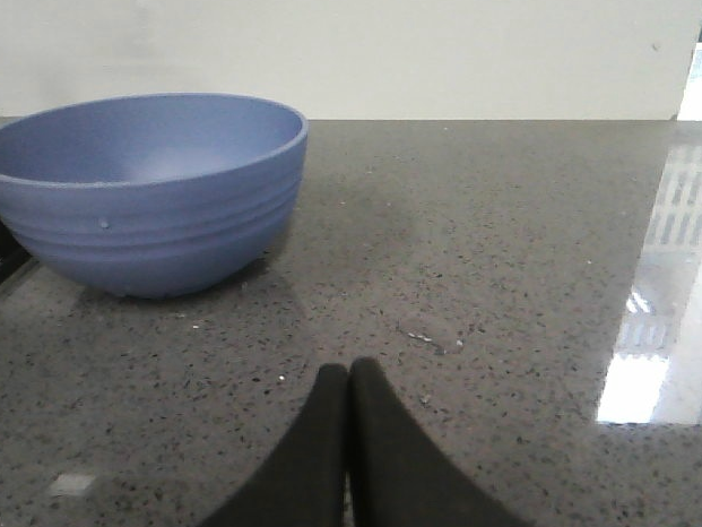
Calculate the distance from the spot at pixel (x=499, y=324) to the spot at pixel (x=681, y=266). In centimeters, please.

11.9 centimeters

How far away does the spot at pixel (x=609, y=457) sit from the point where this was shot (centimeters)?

18.6 centimeters

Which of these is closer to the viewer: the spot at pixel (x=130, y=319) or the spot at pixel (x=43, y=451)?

the spot at pixel (x=43, y=451)

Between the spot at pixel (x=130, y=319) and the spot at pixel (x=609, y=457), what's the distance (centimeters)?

20.3 centimeters

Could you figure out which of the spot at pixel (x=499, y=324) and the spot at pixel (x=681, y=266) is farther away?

the spot at pixel (x=681, y=266)

